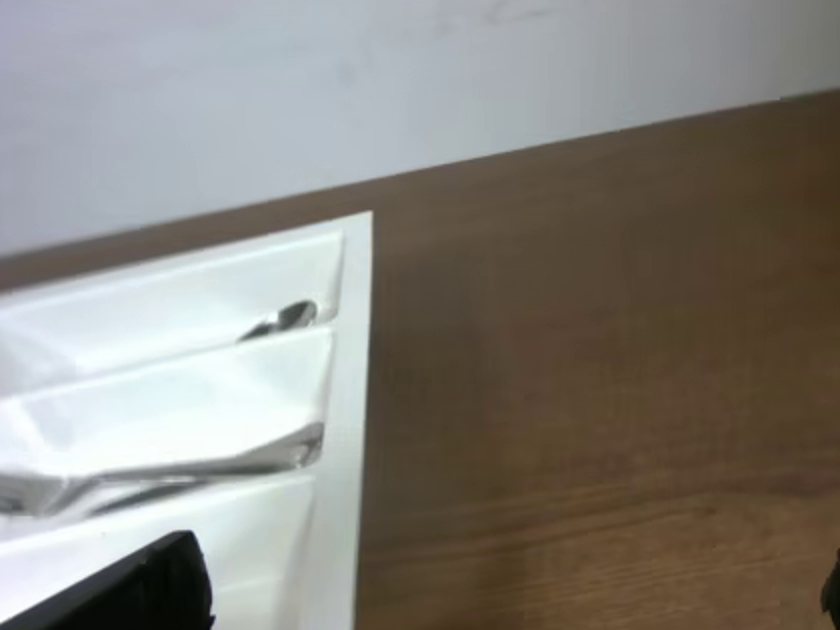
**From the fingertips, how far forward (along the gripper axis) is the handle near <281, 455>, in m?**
around 0.210 meters

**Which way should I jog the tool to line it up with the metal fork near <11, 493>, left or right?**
left

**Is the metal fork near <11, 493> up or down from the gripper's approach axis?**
down

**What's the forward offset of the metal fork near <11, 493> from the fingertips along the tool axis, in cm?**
around 20.3 centimeters

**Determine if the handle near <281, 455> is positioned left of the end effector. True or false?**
true

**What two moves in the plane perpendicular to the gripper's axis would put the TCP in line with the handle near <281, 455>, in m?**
0.126 meters to the left and 0.131 meters down

